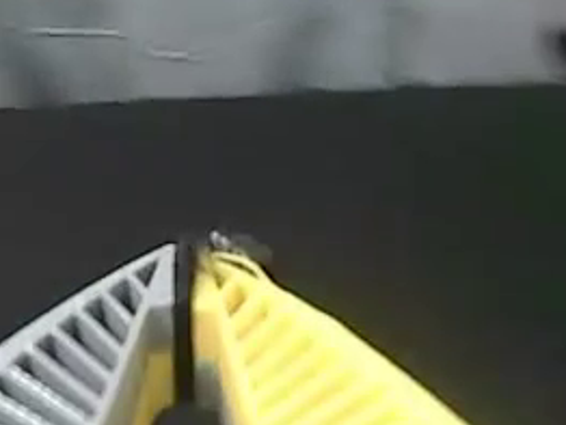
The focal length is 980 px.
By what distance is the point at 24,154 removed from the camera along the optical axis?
20.40 inches

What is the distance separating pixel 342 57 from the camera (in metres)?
0.659

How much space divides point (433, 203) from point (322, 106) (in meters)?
0.097

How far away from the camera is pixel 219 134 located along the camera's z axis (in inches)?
20.44

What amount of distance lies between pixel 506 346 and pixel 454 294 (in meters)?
0.034

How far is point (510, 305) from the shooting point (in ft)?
1.367

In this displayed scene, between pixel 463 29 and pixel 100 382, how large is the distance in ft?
1.891

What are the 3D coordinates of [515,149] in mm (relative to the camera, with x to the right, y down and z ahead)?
(115, -31, 495)

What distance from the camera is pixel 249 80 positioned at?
2.170 ft

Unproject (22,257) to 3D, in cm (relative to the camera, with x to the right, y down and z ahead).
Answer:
(-12.0, 2.1, 45.5)

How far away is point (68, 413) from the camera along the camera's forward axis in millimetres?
96

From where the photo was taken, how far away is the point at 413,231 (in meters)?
0.454

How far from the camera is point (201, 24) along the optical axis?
2.084 ft

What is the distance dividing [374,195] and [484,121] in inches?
3.25

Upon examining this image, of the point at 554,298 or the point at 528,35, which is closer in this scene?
the point at 554,298

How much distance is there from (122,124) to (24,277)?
12.0 centimetres

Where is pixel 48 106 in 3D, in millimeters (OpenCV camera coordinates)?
(-133, -60, 550)

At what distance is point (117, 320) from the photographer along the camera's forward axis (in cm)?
11.2

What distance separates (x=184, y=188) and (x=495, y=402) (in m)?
0.184
